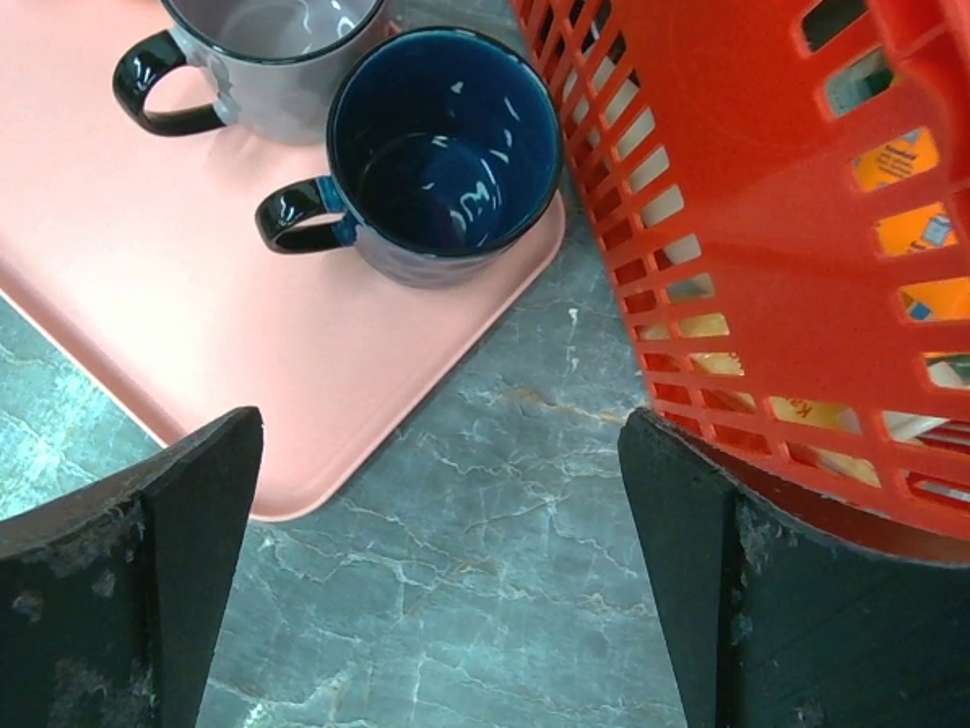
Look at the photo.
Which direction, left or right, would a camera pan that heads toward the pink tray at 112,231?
left
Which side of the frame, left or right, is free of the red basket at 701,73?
left
